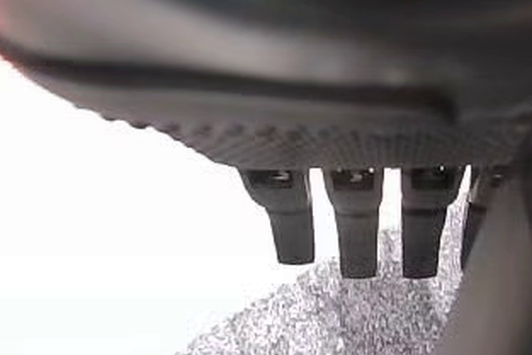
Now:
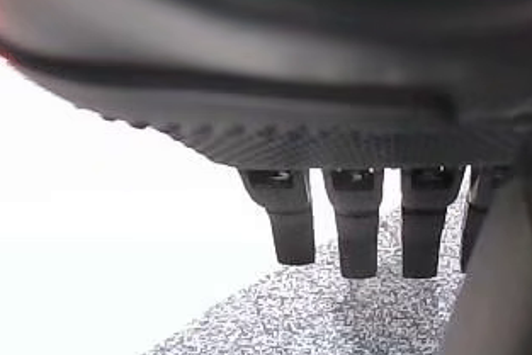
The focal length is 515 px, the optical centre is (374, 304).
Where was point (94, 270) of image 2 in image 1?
[70, 303]
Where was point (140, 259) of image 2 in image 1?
[118, 289]
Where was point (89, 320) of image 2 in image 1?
out of view
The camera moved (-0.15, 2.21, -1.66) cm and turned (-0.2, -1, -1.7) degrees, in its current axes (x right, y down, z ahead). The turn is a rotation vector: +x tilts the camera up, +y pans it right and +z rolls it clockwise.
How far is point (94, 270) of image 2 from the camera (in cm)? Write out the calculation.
Match in image 1: (70, 303)
Lens distortion: small
Without the rotation = (70, 303) rotated by (0.2, 1, 1.7) degrees = (82, 292)
Disparity in y = 292 − 270 = 22 px
Pixels from centre = 292 − 304 = -12 px
Depth = (focal length × move down − pixels from centre × move ahead) / disparity = (515 × 2.21 − (-12) × (-1.66)) / 22 = (1138.15 − 19.92) / 22 = 1118.23 / 22 = 50.8 cm
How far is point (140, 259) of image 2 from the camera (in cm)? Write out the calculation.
Match in image 1: (118, 289)
Lens distortion: small
Without the rotation = (118, 289) rotated by (0.2, 1, 1.7) degrees = (130, 280)
Disparity in y = 280 − 259 = 21 px
Pixels from centre = 280 − 304 = -24 px
Depth = (focal length × move down − pixels from centre × move ahead) / disparity = (515 × 2.21 − (-24) × (-1.66)) / 21 = (1138.15 − 39.84) / 21 = 1098.31 / 21 = 52.3 cm
